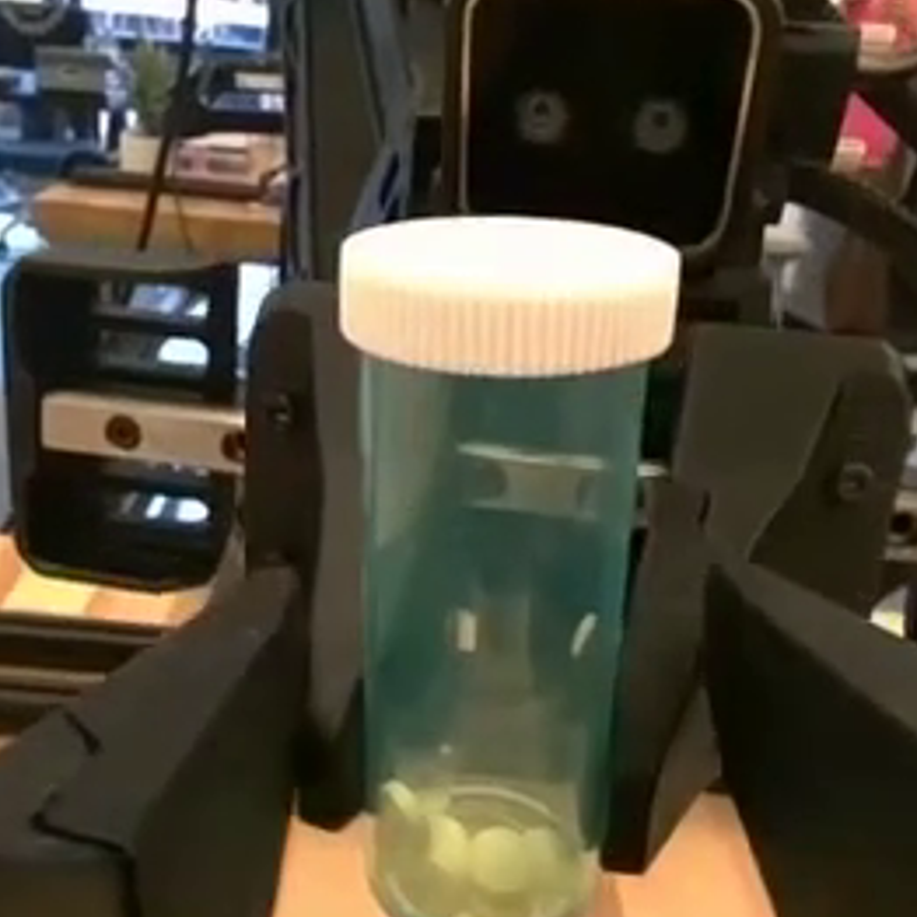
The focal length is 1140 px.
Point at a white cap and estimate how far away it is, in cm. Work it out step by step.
Pixel: (505, 299)
Edge pixels: (341, 297), (677, 297)
Span in pixels = 677 - 341 = 336 px
Physical span ≈ 2.5 cm
Depth = focal length * physical span / span in pixels = 1140 * 2.5 / 336 = 8.5 cm
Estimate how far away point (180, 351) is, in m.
0.190
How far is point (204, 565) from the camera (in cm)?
20.0
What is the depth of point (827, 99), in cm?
17.2
